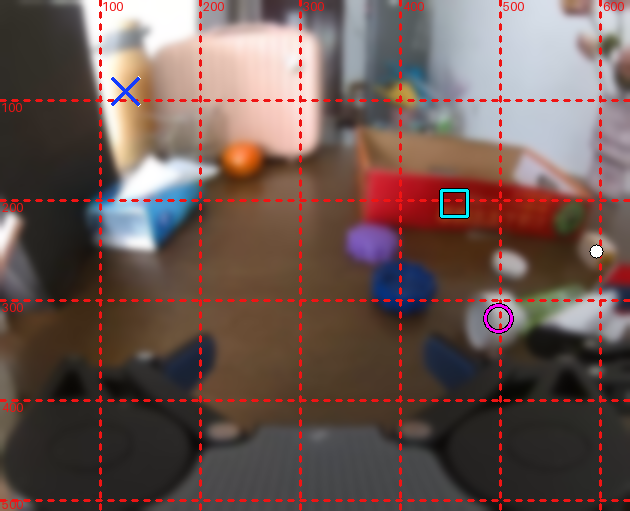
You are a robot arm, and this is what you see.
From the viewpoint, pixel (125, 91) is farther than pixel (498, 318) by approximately 11.3 in.
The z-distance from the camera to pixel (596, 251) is 11.7 in.
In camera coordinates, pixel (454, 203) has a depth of 13.7 in.
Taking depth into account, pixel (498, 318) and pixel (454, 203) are 7.3 in apart.
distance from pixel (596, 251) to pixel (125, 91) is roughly 31.2 in
